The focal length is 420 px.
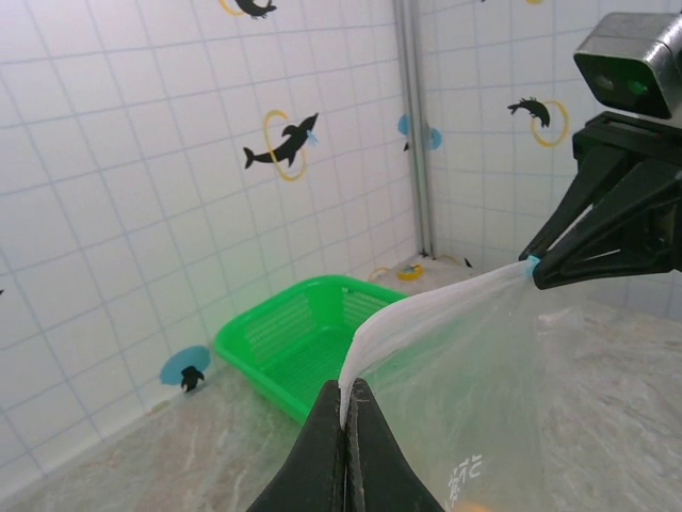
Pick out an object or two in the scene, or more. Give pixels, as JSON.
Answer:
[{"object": "zipper", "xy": [426, 303]}]

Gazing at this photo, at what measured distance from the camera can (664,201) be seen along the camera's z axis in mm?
196

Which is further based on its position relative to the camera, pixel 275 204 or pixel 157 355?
pixel 275 204

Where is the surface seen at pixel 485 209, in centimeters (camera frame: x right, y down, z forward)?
(31.9, -10.6, 91.4)

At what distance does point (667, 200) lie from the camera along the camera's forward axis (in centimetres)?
19.6

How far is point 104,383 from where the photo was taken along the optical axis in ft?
2.055

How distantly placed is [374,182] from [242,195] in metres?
0.323

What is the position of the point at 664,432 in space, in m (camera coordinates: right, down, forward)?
(0.377, 0.202, 0.479)

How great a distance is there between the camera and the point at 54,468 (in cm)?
59.3

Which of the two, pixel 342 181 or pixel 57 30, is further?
pixel 342 181

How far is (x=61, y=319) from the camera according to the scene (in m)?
0.571

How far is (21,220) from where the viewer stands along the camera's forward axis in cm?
52.0

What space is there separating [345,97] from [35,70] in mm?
505

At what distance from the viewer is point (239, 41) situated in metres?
0.661

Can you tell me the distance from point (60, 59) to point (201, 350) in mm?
471

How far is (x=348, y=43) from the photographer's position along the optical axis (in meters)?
0.802

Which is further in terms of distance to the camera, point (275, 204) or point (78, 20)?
point (275, 204)

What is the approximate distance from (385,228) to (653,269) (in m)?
0.757
